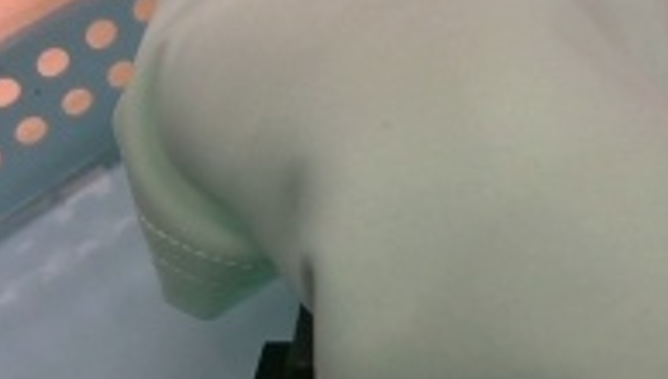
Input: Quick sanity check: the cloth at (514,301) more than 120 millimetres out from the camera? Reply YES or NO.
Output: NO
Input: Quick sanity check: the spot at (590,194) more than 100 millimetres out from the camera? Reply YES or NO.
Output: NO
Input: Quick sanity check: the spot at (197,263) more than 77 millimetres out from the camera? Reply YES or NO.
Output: YES
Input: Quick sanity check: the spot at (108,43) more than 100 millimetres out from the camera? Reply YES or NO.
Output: YES
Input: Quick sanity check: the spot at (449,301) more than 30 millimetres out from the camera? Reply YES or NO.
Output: YES
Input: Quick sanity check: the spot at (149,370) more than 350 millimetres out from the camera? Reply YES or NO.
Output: NO
